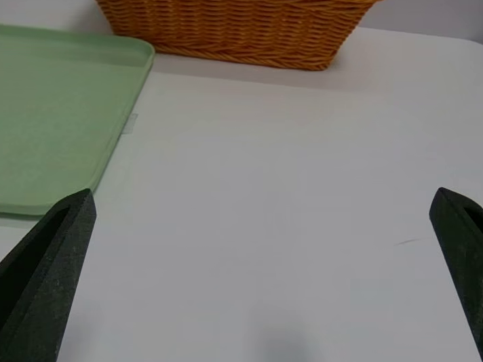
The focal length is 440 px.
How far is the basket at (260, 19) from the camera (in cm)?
42.6
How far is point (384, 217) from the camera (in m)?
0.289
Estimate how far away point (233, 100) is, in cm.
39.2
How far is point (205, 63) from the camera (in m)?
0.443
